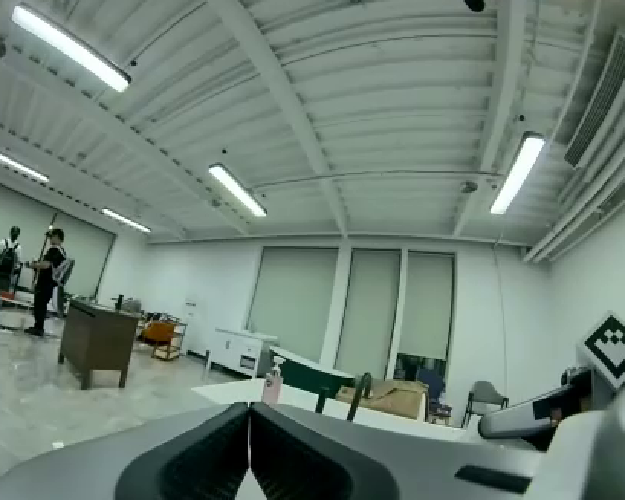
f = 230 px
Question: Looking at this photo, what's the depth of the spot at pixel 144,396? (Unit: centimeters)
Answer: Approximately 150.6 centimeters.

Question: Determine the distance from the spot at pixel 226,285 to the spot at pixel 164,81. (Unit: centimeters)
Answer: Estimated: 370.2 centimeters.

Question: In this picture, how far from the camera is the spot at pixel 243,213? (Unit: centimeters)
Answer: Close to 422.7 centimeters.

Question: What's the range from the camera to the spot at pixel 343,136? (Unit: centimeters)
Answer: The camera is 244.0 centimeters from the spot at pixel 343,136.

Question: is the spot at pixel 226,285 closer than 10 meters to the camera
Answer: Yes

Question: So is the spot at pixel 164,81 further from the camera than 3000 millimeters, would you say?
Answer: No

